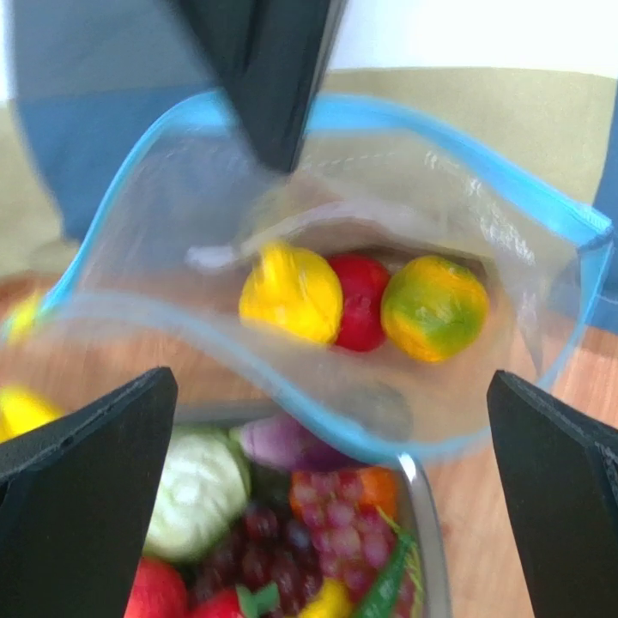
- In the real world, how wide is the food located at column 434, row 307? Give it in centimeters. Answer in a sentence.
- I'd put it at 6.1 cm.
